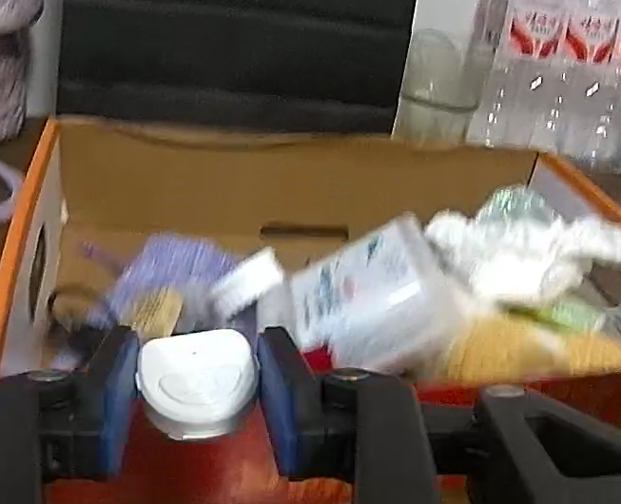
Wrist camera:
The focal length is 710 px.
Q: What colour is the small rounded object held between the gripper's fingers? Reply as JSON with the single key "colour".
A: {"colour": "white"}
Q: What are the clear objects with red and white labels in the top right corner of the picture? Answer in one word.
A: Bottles
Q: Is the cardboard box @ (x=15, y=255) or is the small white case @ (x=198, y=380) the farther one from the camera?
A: cardboard box
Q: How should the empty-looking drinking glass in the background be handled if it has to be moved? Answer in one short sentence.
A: Grip it gently around its sides and keep it upright, since glass can break.
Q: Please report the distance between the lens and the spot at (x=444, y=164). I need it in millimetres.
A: 466
